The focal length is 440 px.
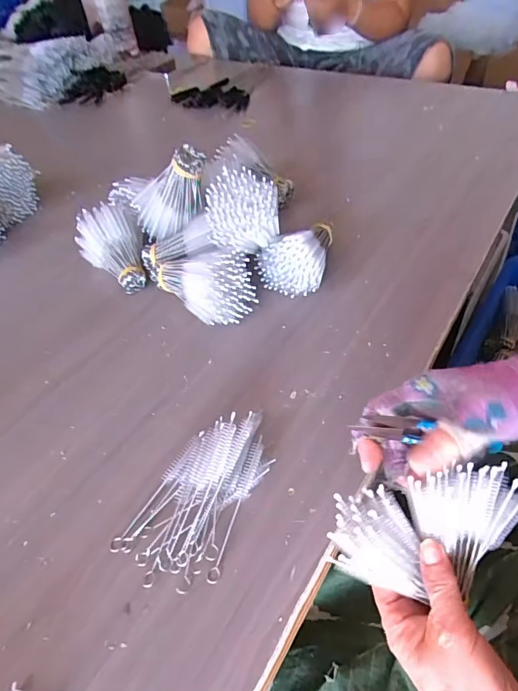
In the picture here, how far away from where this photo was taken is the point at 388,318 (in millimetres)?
475

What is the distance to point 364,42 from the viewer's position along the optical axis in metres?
1.252

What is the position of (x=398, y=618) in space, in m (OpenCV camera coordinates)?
(0.092, 0.181, 0.261)

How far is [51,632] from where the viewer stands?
0.288m

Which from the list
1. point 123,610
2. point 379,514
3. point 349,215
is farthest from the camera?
point 349,215

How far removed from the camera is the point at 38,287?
61.3cm

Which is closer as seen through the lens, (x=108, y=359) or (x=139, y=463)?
(x=139, y=463)

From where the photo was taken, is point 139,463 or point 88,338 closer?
point 139,463

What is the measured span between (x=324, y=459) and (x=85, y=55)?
1.224 metres

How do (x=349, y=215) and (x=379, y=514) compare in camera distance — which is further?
(x=349, y=215)

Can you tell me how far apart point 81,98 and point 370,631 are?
1209mm

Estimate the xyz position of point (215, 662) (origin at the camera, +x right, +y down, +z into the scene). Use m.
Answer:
(-0.028, 0.204, 0.259)

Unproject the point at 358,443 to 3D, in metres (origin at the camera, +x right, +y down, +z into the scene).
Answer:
(0.070, 0.070, 0.292)

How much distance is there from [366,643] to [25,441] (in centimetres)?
34.9

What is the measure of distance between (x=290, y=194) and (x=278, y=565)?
518mm

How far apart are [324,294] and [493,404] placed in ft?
0.953

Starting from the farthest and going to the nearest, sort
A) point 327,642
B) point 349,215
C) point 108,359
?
1. point 349,215
2. point 108,359
3. point 327,642

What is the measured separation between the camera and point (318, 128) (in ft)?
3.042

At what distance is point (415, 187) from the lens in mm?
654

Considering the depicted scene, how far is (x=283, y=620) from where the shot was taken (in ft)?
0.896

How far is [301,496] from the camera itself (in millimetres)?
336

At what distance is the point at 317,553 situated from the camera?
11.90 inches

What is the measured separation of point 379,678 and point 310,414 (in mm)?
218
